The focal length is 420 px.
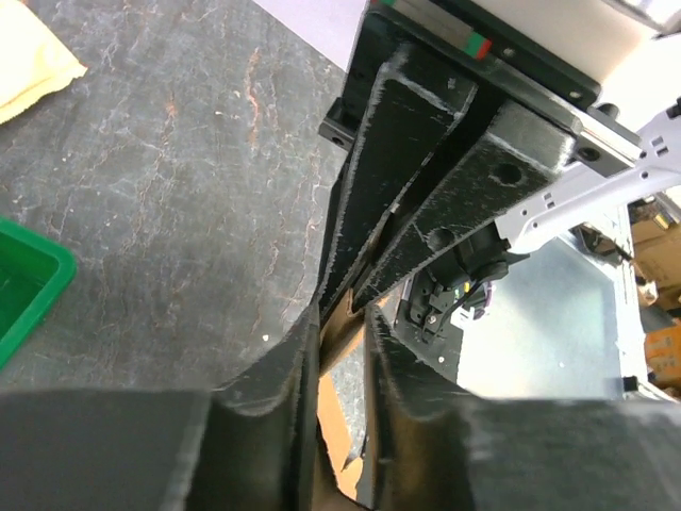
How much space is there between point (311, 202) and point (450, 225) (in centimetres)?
43.2

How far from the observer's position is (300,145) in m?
0.574

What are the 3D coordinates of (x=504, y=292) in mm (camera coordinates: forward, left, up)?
(690, -262, -59)

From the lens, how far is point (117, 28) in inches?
19.35

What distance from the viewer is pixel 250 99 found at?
557mm

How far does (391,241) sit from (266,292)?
34.6 centimetres

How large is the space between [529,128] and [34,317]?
0.343m

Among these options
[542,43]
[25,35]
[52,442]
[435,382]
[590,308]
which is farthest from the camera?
[590,308]

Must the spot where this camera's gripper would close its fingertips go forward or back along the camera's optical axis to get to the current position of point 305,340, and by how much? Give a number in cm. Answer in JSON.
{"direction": "back", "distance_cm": 4.4}

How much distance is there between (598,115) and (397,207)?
6.3 cm

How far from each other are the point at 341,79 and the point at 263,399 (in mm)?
678

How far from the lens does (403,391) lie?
0.235 ft

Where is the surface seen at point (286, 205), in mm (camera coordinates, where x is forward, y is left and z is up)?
(525, 76, 63)

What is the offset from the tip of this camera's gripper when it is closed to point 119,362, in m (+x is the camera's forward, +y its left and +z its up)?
(0.220, 0.200, -0.075)

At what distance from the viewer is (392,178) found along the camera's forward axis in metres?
0.122

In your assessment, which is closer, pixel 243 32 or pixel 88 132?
pixel 88 132

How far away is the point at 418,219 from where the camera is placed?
12.9cm

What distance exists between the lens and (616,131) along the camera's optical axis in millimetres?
110

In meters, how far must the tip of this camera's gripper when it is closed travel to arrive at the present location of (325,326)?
0.015

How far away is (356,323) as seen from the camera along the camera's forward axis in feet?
0.517

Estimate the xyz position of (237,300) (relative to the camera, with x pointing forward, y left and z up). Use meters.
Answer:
(0.447, 0.117, -0.047)

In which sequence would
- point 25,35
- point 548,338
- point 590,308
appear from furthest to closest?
point 590,308, point 548,338, point 25,35

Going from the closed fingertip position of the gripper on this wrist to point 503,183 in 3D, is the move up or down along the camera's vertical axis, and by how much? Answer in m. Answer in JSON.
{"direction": "up", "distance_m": 0.038}

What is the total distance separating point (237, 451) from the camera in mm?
48

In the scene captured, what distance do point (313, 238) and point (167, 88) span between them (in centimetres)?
25.1

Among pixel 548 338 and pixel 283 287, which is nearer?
pixel 283 287

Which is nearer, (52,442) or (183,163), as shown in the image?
(52,442)
